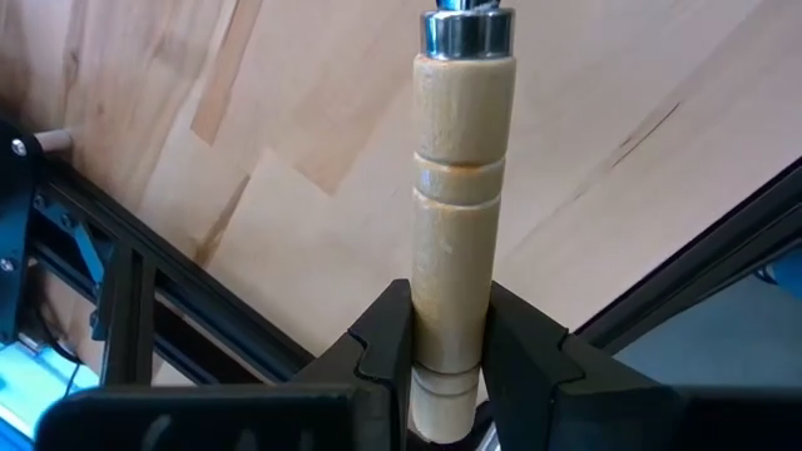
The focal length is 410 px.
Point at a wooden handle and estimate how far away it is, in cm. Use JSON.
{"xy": [460, 201], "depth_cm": 7.3}
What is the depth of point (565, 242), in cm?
18.7
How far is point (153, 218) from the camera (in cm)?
26.2
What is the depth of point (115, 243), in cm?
25.0
